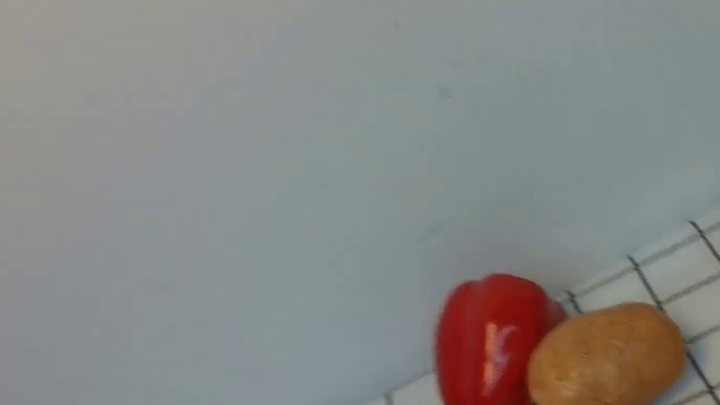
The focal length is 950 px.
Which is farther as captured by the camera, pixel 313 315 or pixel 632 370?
pixel 313 315

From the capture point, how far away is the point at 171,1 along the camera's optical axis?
49.3 centimetres

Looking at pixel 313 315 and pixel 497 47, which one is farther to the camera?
pixel 313 315

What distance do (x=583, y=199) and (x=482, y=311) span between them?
0.103m

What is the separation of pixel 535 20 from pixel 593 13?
3.5 centimetres

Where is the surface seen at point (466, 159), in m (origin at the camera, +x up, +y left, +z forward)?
(0.026, -0.063, 0.559)

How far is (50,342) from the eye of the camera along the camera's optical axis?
0.568 m

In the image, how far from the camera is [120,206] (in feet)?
1.759

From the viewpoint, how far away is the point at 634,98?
0.561 metres

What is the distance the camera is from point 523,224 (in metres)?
0.586

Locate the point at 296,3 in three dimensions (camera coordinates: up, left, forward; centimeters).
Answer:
(10.3, 3.2, 50.3)

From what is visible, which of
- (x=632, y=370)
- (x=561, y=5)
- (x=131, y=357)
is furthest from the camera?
(x=131, y=357)

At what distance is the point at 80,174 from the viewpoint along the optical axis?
52.4 cm

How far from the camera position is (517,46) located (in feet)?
1.751

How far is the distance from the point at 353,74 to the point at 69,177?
0.159 meters

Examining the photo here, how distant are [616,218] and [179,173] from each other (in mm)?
271

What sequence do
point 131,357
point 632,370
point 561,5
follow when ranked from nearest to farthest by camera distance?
point 632,370 → point 561,5 → point 131,357

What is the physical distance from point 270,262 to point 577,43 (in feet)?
0.720

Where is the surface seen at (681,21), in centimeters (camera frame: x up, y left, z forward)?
(10.6, -18.8, 54.5)

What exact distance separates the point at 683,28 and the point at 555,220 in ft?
0.454

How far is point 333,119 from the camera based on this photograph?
53.4 centimetres

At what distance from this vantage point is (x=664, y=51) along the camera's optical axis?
1.807ft

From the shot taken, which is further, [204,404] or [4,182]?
[204,404]
